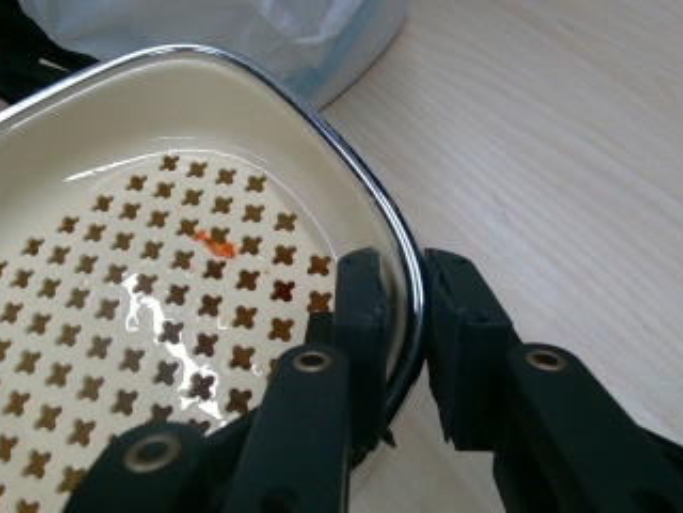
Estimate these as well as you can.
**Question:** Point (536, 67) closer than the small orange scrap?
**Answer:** No.

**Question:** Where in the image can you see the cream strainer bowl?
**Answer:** (122, 321)

